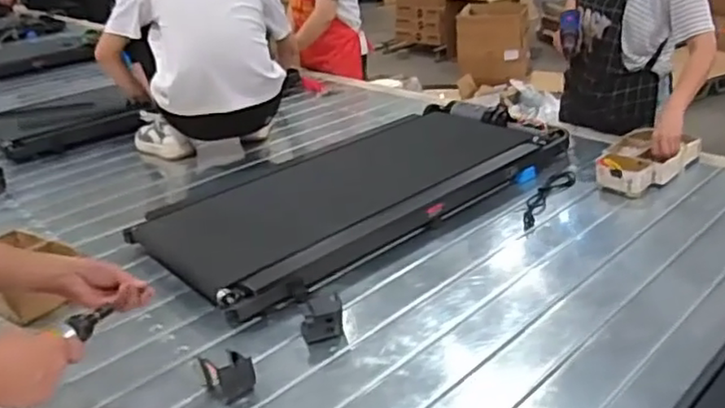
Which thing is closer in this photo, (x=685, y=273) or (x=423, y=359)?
(x=423, y=359)

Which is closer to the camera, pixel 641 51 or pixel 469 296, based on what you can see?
pixel 469 296

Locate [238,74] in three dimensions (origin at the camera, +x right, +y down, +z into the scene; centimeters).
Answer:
(-36.3, -39.3, 200.9)

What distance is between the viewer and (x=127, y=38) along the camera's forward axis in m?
2.12

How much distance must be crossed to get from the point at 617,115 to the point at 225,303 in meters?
1.28

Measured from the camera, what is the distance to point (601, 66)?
183.3 cm

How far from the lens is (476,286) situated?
130.6cm

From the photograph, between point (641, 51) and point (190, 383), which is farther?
point (641, 51)

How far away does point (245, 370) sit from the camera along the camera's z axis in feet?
3.45

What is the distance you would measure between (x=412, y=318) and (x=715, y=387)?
566 millimetres

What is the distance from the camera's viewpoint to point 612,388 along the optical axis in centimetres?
98.1

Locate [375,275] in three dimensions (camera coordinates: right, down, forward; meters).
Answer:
(0.032, 0.146, 1.322)

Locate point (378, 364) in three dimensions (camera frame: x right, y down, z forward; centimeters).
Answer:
(3.2, 27.5, 111.5)

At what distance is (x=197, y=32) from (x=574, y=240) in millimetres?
1275

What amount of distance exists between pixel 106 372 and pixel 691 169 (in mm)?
1399

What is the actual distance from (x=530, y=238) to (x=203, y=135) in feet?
3.91

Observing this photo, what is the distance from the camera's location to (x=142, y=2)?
6.685 ft

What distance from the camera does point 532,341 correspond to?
1093mm

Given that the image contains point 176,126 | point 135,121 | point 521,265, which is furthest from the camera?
point 135,121

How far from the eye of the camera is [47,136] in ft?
7.65

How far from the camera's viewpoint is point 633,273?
124.3 cm

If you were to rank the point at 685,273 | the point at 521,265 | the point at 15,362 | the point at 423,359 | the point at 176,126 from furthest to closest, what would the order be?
the point at 176,126 → the point at 521,265 → the point at 685,273 → the point at 423,359 → the point at 15,362

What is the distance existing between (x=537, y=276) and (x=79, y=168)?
5.406ft
